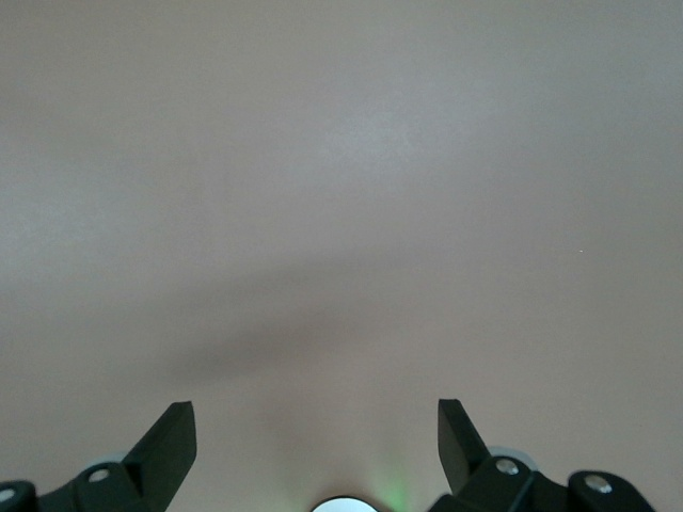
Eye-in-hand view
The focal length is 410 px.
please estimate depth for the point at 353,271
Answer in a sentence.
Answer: Its depth is about 67cm.
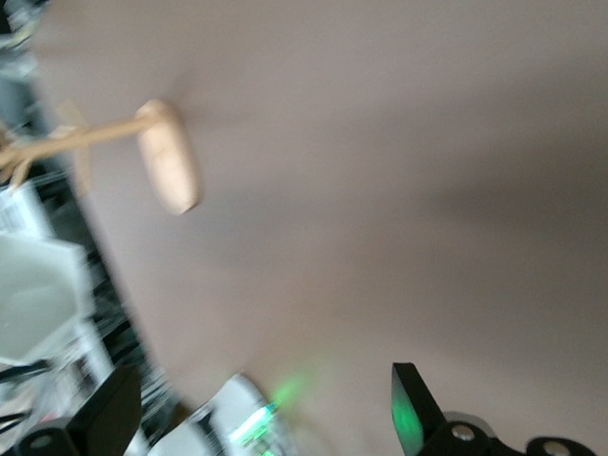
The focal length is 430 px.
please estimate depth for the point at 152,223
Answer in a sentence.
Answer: Its depth is about 89cm.
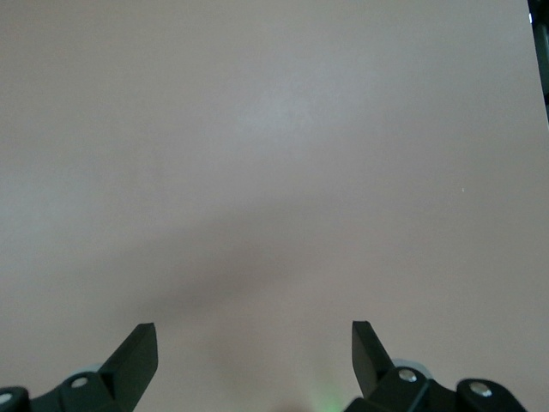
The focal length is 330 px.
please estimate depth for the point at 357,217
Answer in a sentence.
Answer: Its depth is about 63cm.
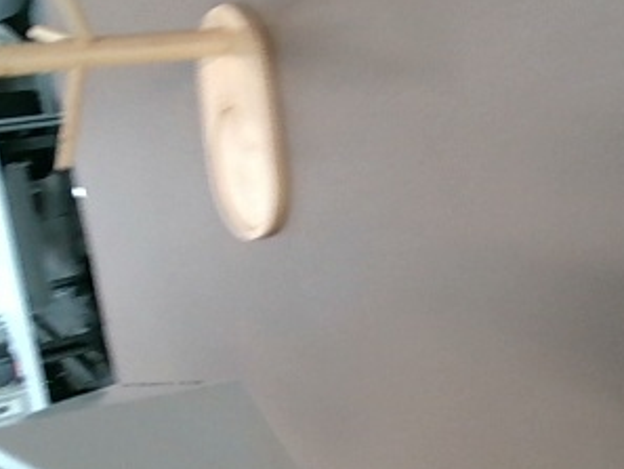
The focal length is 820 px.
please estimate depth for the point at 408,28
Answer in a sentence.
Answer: Its depth is about 55cm.
